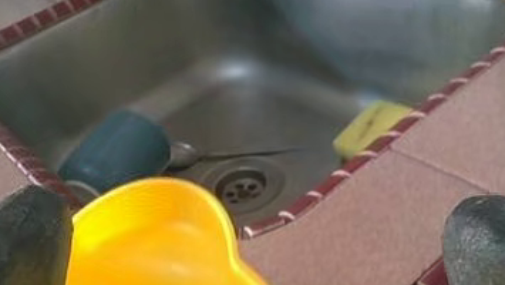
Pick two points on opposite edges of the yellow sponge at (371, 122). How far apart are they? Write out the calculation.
Actual size ≈ 7.1 cm
Edge pixels: (337, 152), (395, 103)
Size in the image = √((395 - 337)² + (152 - 103)²) = 76 px
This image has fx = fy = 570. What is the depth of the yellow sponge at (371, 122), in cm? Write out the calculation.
Depth = focal length × actual size / size in the image = 570 × 7.1 / 76 = 53.2 cm
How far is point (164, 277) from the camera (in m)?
0.181
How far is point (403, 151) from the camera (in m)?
0.286
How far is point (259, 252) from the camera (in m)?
0.255
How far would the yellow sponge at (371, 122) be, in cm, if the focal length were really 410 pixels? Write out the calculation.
Depth = focal length × actual size / size in the image = 410 × 7.1 / 76 = 38.3 cm
